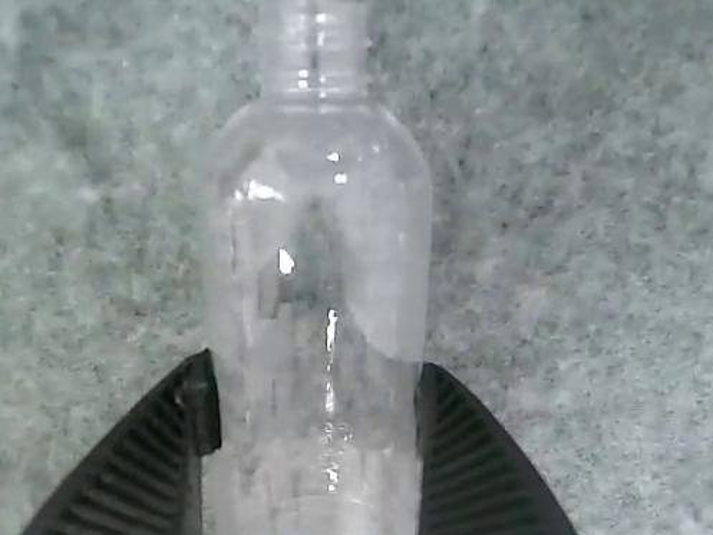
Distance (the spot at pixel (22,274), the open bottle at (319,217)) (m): 0.063
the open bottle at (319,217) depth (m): 0.118
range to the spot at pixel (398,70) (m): 0.124
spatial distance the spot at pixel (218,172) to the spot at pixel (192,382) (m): 0.039
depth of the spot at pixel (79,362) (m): 0.137
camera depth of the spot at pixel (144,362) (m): 0.138
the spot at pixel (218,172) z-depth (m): 0.122
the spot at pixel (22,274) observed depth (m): 0.130
